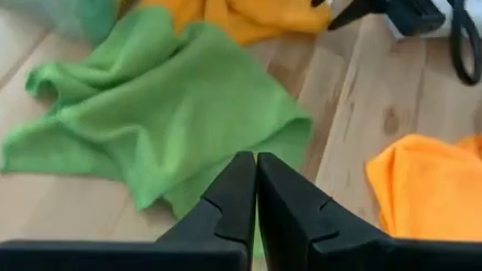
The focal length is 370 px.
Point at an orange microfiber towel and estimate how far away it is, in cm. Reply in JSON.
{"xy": [453, 198], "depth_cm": 35.6}
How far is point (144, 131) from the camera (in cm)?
32.3
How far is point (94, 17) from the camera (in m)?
0.345
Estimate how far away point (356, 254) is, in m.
0.045
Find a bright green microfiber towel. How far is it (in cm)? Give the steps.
Pixel: (171, 102)
Endpoints: (139, 207), (187, 27)
Size in pixels = sqrt((187 - 139)^2 + (207 - 27)^2) = 186 px
Actual size ≈ 17.5 cm
Depth = focal length * actual size / size in pixels = 370 * 17.5 / 186 = 34.8 cm
